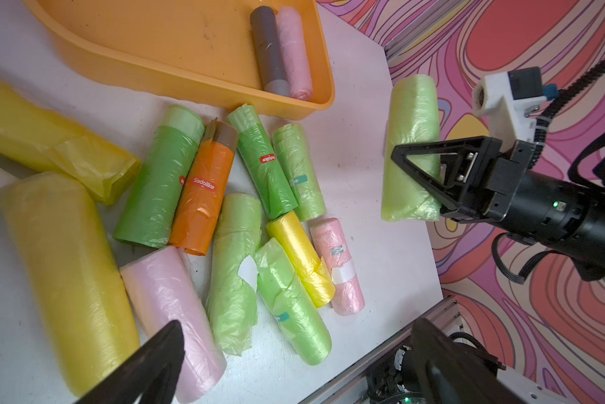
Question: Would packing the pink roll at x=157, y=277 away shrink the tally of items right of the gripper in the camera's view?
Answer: No.

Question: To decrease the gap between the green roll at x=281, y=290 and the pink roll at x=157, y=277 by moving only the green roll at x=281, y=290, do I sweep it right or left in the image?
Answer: Left.

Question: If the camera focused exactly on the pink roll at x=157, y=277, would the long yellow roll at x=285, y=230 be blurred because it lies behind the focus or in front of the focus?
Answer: Behind the focus.

